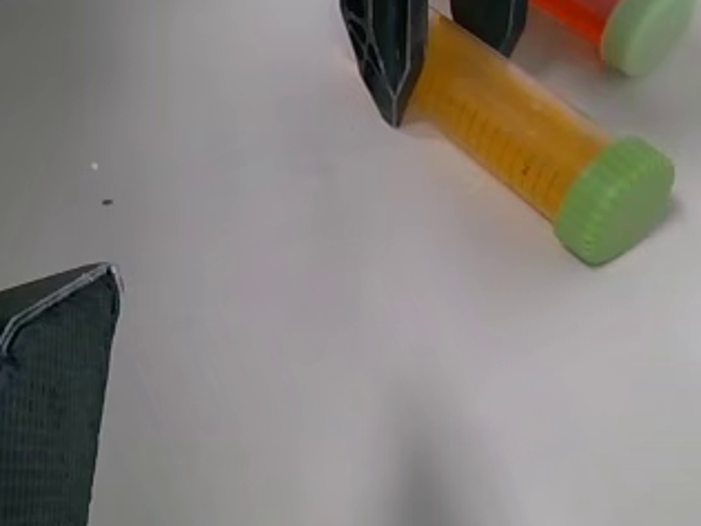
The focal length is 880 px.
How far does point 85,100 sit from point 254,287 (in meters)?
0.09

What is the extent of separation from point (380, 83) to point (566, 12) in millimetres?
78

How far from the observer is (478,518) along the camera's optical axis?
0.19 meters

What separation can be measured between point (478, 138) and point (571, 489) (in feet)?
0.33

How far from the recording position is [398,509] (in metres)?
0.19

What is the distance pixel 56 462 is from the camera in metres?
0.08

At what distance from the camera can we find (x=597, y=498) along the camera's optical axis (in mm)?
192

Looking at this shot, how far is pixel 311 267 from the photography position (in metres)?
0.23

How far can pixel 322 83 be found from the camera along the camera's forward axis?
27.8cm

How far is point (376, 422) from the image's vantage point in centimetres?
20.0

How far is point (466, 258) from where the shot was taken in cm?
23.5

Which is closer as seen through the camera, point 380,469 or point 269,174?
point 380,469

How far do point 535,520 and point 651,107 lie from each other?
152 mm

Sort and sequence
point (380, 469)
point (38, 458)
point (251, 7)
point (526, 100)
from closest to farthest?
1. point (38, 458)
2. point (380, 469)
3. point (526, 100)
4. point (251, 7)

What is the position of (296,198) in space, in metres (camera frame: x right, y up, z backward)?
(-0.015, 0.018, -0.245)

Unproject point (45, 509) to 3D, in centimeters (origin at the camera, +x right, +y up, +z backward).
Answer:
(-2.6, -2.1, -7.5)

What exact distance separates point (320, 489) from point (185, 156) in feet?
0.36

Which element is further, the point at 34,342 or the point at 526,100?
the point at 526,100

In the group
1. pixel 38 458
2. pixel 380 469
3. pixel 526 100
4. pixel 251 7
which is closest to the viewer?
pixel 38 458

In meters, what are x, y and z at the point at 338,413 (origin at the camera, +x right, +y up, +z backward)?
(-0.003, -0.034, -0.201)

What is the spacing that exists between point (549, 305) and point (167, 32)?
0.501 feet

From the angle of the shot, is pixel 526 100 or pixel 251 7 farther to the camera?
pixel 251 7

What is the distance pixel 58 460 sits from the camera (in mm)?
78
